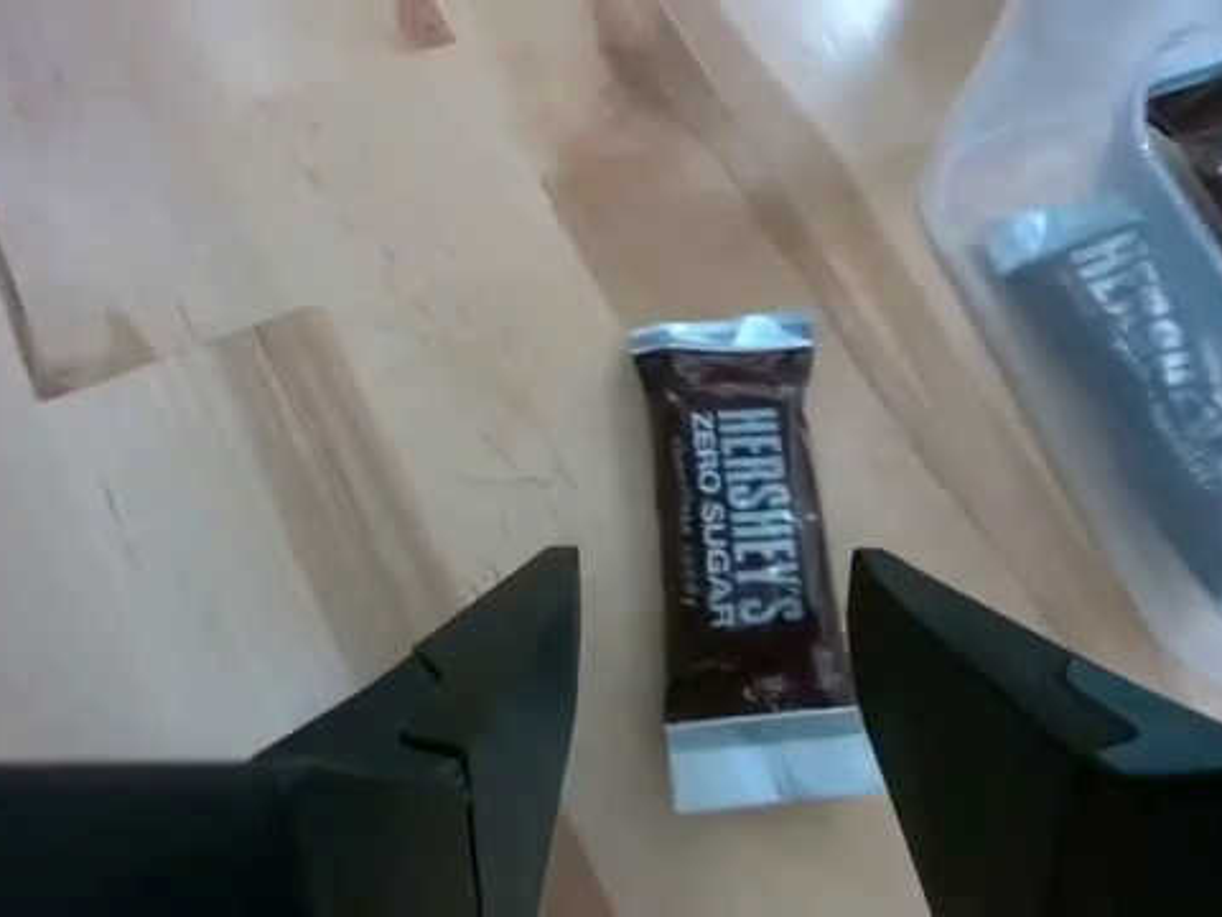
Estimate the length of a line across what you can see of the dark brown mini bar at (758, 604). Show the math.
Actual size ~ 7.9 cm
Edge pixels: (731, 318), (777, 803)
Size in the image = sqrt((777 - 731)**2 + (803 - 318)**2) = 487 px
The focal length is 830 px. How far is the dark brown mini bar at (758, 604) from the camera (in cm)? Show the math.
Depth = focal length * actual size / size in the image = 830 * 7.9 / 487 = 13.5 cm
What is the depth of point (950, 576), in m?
0.14
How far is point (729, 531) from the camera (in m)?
0.13
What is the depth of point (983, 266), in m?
0.17
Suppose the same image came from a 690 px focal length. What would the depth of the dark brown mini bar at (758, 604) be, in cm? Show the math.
Depth = focal length * actual size / size in the image = 690 * 7.9 / 487 = 11.2 cm
